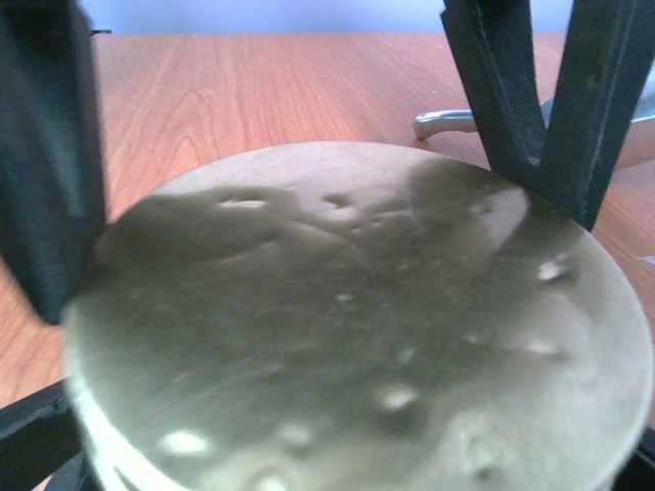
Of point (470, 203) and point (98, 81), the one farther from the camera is point (98, 81).
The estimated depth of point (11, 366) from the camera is 118 mm.
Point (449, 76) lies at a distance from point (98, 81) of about 295 mm.
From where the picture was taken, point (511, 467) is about 38 mm away.
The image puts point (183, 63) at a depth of 360 mm.
